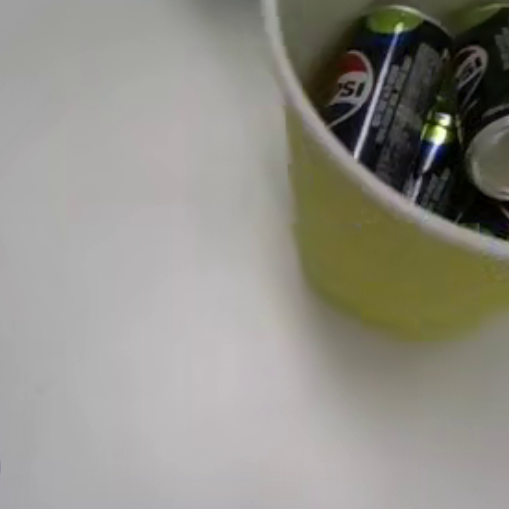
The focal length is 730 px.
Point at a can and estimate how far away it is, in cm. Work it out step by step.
Pixel: (391, 72)
Edge pixels: (332, 68), (428, 107)
Span in the image = √((428 - 332)² + (107 - 68)²) = 104 px
Physical span ≈ 5.5 cm
Depth = focal length × physical span / span in the image = 730 × 5.5 / 104 = 38.6 cm
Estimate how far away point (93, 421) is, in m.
0.417
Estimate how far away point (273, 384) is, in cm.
43.1
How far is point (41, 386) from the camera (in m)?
0.421
